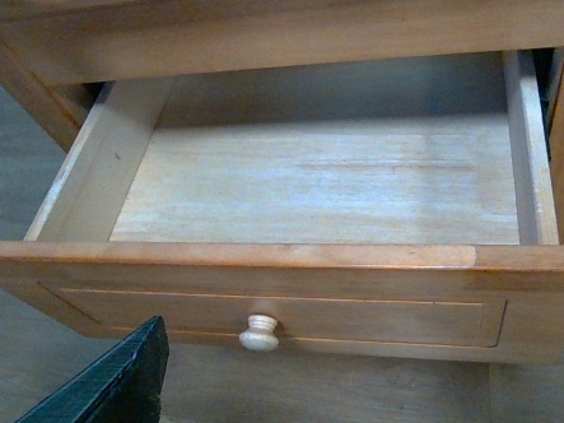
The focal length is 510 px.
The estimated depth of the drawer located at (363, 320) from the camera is 29.9 cm.
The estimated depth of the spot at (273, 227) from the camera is 40.7 cm.
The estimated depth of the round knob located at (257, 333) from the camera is 31.3 cm.
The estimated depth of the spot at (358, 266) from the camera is 24.7 cm.
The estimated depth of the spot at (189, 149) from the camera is 48.3 cm.
